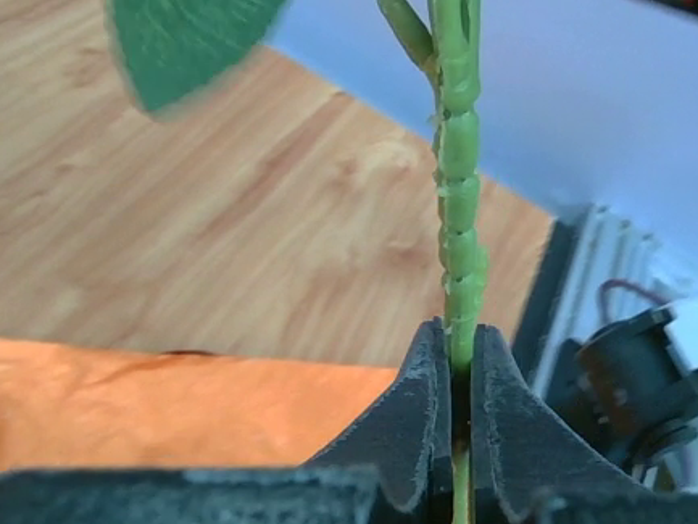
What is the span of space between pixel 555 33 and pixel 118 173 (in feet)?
1.354

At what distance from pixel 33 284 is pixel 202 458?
0.163 meters

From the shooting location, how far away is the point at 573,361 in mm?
588

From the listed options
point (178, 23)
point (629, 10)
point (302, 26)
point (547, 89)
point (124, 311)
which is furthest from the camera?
point (302, 26)

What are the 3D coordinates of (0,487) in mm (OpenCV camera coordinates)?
(-17, 11, 38)

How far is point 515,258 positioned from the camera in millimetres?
657

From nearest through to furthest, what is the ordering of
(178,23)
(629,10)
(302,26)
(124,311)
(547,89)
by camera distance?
(178,23)
(124,311)
(629,10)
(547,89)
(302,26)

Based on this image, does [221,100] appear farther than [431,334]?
Yes

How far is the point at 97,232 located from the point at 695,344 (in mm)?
422

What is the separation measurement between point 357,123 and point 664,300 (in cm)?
36.8

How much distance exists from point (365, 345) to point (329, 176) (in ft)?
0.584

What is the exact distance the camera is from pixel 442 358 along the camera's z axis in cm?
11.9

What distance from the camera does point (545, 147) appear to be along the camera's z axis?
2.419 ft

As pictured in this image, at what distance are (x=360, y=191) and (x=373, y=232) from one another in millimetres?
50

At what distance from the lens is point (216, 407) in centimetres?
46.4

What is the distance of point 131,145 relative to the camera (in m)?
0.596

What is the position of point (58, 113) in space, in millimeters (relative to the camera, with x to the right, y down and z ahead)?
(-224, -117, 593)

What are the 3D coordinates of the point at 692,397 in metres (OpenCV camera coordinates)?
(0.215, 0.086, 0.409)

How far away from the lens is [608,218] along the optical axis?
74.4 centimetres

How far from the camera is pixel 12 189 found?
0.537 metres

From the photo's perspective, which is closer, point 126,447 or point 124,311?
point 126,447

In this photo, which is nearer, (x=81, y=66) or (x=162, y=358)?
(x=162, y=358)

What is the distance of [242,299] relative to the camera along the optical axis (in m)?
0.538
